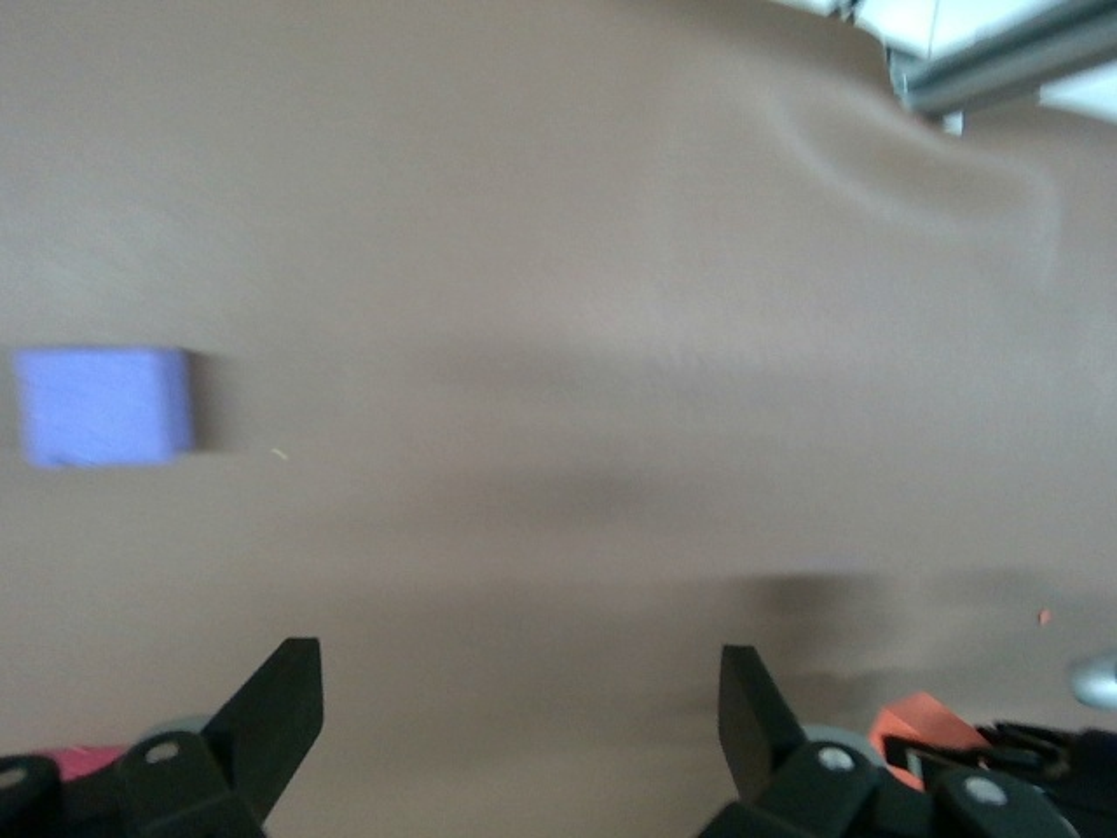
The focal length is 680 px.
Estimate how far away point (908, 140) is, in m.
0.540
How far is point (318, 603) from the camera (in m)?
0.448
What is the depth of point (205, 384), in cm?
40.9
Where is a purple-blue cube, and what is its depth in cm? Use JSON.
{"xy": [102, 405], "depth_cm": 34.1}
